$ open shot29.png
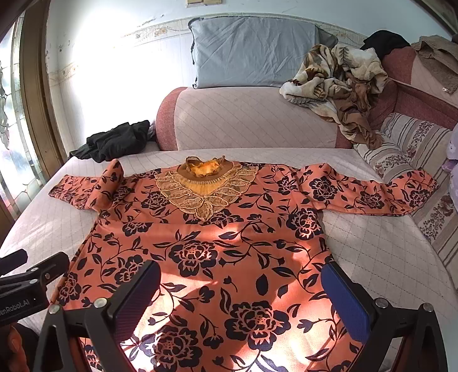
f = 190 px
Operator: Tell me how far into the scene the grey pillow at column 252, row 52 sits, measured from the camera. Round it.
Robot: The image puts the grey pillow at column 252, row 52 at a depth of 67 centimetres.
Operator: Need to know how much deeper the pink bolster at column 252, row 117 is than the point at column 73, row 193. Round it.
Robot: Taking the point at column 73, row 193 as the reference, the pink bolster at column 252, row 117 is farther away by 20 centimetres.
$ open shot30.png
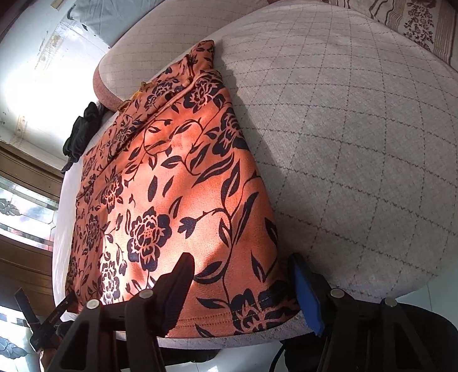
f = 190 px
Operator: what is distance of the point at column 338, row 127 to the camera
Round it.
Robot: The camera is separated from the point at column 338, row 127 by 13 centimetres.
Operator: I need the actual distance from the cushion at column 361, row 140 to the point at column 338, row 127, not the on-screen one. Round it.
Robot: Measured point to point, the cushion at column 361, row 140 and the point at column 338, row 127 are 2 centimetres apart.
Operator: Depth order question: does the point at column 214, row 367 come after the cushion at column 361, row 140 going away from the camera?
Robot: Yep
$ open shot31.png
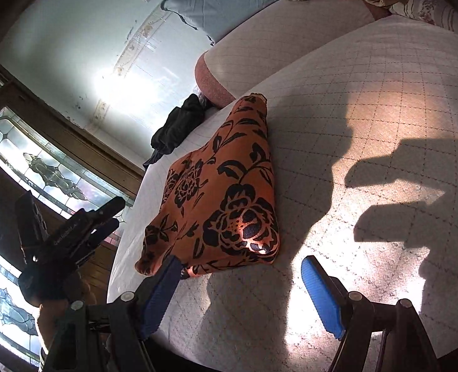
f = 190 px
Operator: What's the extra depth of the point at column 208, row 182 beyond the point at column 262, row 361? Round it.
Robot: The range offset of the point at column 208, row 182 beyond the point at column 262, row 361 is 10 centimetres.
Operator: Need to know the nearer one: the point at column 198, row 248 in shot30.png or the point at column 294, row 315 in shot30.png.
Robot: Of the point at column 198, row 248 in shot30.png and the point at column 294, row 315 in shot30.png, the lower depth value goes to the point at column 294, row 315 in shot30.png.
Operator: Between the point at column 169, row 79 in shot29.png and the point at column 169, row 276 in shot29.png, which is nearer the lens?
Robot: Depth-wise, of the point at column 169, row 276 in shot29.png and the point at column 169, row 79 in shot29.png, the nearer is the point at column 169, row 276 in shot29.png.
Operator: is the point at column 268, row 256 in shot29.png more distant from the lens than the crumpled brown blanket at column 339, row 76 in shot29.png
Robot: Nope
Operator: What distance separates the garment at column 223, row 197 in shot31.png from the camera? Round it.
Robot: The camera depth at the garment at column 223, row 197 in shot31.png is 18 centimetres.
